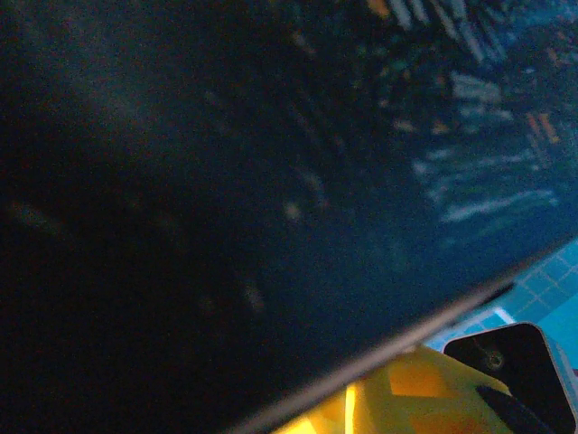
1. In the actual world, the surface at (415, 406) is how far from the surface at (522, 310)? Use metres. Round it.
Approximately 0.72 metres.
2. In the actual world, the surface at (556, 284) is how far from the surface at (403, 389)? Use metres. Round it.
Approximately 0.72 metres.
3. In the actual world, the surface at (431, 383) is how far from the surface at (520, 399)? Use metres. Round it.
Approximately 0.10 metres.
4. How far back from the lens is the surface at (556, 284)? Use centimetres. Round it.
I'd estimate 62 centimetres.
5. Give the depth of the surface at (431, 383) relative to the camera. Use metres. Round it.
Looks like 0.06 metres.
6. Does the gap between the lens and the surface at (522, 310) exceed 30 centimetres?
Yes.
